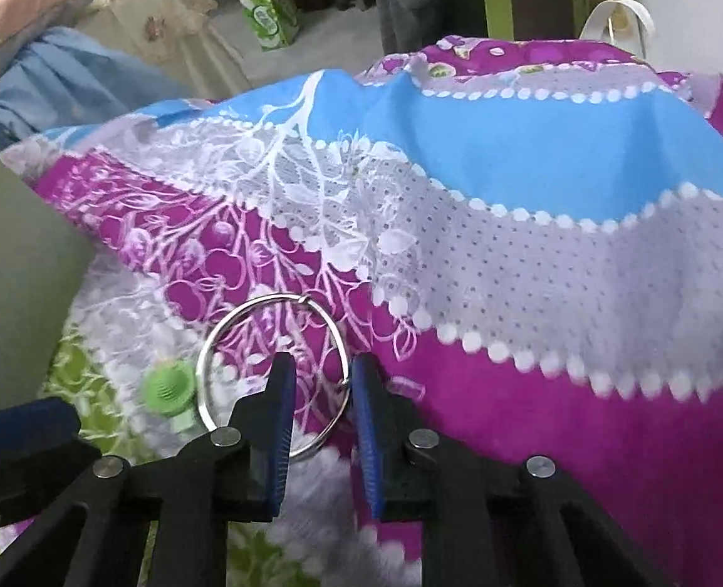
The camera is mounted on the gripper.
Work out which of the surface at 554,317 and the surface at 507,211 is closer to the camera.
the surface at 554,317
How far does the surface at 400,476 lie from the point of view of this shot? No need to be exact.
7cm
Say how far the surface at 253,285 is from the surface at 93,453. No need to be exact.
9cm
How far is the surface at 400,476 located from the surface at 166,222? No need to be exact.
15cm
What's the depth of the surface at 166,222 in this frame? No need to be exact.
16cm
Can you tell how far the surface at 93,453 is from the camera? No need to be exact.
8cm
